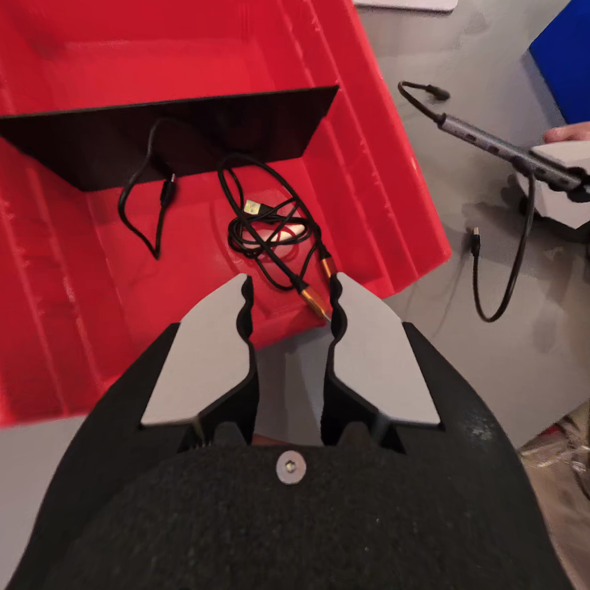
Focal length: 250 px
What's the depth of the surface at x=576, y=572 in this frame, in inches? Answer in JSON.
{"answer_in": 10.3}
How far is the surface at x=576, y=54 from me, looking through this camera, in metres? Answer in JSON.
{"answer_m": 0.323}
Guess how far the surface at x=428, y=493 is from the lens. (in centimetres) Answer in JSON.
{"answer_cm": 4.5}
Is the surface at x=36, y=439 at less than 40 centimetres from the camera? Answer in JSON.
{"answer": true}
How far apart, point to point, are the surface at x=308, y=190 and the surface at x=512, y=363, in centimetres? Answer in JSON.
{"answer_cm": 29.0}
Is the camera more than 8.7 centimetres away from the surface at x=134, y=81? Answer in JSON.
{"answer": true}
